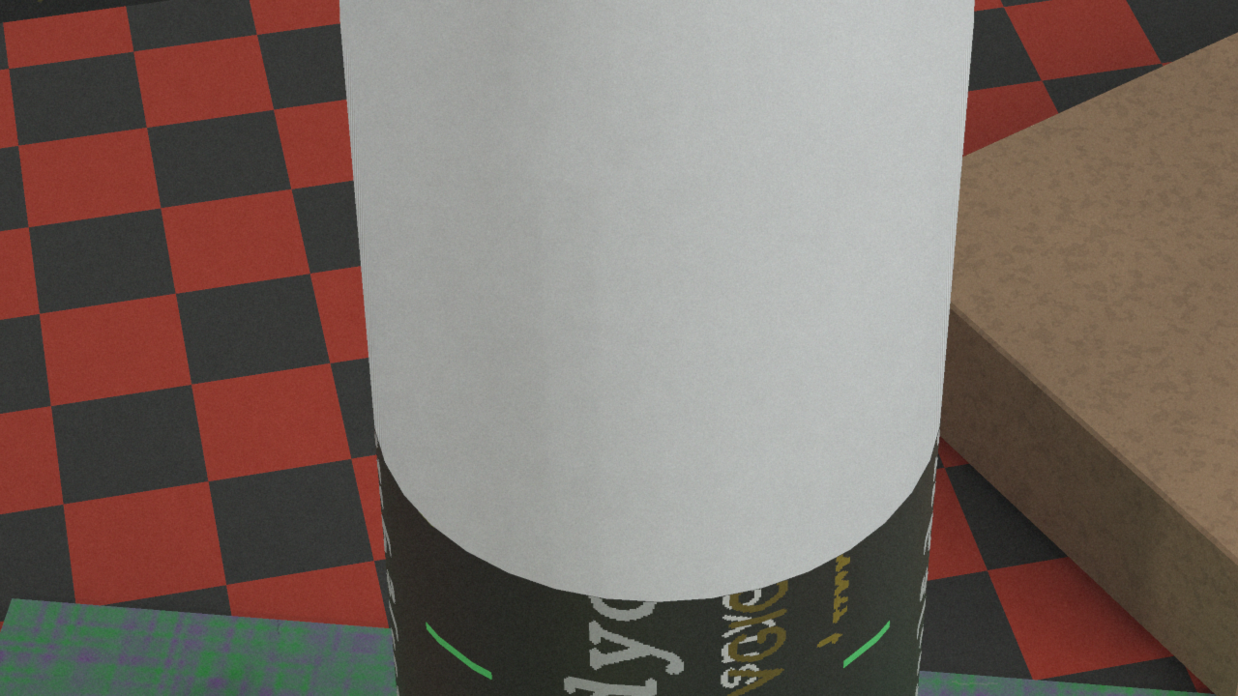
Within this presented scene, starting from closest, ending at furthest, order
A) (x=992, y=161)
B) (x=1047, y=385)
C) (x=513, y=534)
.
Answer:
(x=513, y=534) < (x=1047, y=385) < (x=992, y=161)

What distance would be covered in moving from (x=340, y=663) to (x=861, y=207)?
10.50 inches

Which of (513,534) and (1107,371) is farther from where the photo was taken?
(1107,371)

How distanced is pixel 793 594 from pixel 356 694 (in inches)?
8.07

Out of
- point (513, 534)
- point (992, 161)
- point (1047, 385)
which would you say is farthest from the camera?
point (992, 161)

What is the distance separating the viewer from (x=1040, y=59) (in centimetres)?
80.8

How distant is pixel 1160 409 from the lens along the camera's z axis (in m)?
0.652

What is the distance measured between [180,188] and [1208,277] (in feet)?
0.830

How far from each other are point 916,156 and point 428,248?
2.64 inches

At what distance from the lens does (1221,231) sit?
69.3 cm

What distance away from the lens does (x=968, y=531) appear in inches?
27.01

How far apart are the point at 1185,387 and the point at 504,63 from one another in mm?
287

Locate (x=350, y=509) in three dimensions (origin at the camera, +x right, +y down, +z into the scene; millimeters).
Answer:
(-59, 36, 692)

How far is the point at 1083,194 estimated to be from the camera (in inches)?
27.67

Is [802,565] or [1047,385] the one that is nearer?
[802,565]

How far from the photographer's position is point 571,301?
420mm

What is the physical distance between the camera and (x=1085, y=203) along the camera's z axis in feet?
2.298

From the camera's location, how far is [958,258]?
0.687m

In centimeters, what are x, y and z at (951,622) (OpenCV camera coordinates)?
(7.0, 5.8, 66.7)

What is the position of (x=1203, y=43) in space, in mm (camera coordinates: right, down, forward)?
(150, -78, 812)

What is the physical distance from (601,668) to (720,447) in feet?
0.161

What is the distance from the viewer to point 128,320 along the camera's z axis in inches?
29.06
